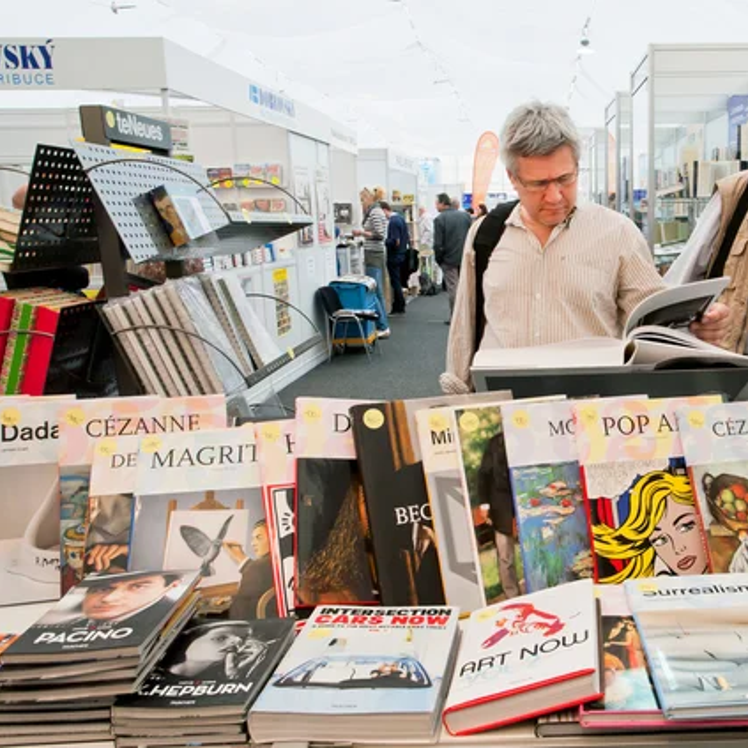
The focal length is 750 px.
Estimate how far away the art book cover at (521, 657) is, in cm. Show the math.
Opposite edges: (590, 580), (449, 734)
Real size ≈ 25.8 cm
Size in pixels = sqrt((590 - 449)^2 + (734 - 580)^2) = 209 px
Distance = focal length * real size / size in pixels = 750 * 25.8 / 209 = 92.6 cm
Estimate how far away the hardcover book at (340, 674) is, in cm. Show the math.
Opposite edges: (259, 693), (447, 693)
Real size ≈ 23.4 cm
Size in pixels = 447 - 259 = 188 px
Distance = focal length * real size / size in pixels = 750 * 23.4 / 188 = 93.4 cm
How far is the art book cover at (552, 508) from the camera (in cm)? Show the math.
Opposite edges: (535, 401), (558, 584)
Real size ≈ 29.1 cm
Size in pixels = sqrt((558 - 535)^2 + (584 - 401)^2) = 184 px
Distance = focal length * real size / size in pixels = 750 * 29.1 / 184 = 118.6 cm
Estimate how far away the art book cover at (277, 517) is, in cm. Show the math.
Opposite edges: (278, 420), (278, 613)
Real size ≈ 31.0 cm
Size in pixels = 613 - 420 = 193 px
Distance = focal length * real size / size in pixels = 750 * 31.0 / 193 = 120.5 cm
